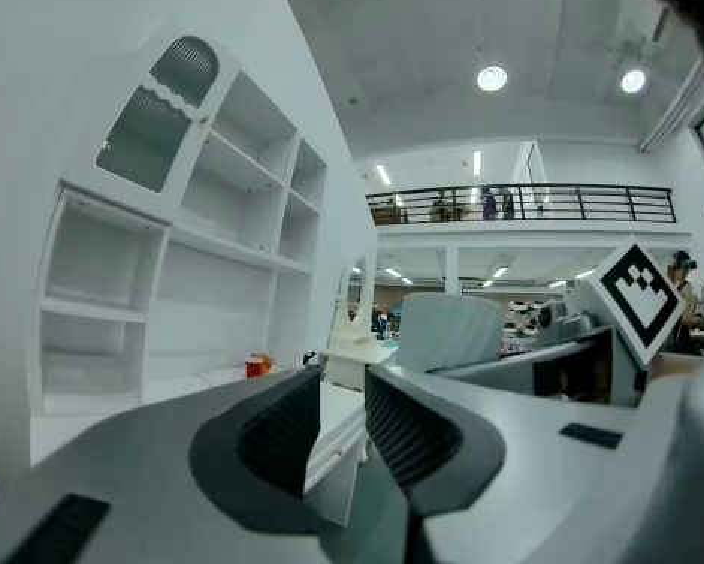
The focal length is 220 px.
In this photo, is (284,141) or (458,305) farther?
(284,141)

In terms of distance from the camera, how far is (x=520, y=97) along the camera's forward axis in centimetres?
312.3

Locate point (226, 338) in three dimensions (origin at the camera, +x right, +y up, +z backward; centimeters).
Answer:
(-55.9, -26.7, -93.3)

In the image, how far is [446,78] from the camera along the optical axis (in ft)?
10.771

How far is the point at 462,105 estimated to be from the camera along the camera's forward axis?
381.6 centimetres

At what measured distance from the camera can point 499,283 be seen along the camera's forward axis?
6.006m

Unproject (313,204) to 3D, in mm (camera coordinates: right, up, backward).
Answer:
(-207, 414, -1144)

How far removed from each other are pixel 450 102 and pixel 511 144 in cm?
190.3

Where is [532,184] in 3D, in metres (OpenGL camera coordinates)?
(3.728, 1.867, -3.663)

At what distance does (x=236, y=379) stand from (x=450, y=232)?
4.053 meters

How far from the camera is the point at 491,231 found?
3681mm

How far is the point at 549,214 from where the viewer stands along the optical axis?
3.652 metres

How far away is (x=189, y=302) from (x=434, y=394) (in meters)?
0.953

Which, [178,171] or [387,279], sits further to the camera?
[387,279]

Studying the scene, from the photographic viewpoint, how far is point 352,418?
2.508ft

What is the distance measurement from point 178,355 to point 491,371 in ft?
3.238

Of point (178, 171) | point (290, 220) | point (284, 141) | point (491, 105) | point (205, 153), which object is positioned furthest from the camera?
point (491, 105)

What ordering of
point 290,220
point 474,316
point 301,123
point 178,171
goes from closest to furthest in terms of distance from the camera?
1. point 474,316
2. point 178,171
3. point 290,220
4. point 301,123

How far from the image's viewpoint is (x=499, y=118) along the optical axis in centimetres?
372.5

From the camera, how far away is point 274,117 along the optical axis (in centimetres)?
81.5

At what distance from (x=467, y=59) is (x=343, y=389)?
5322mm

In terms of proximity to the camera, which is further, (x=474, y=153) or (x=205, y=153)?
(x=474, y=153)

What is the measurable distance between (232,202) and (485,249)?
4258mm
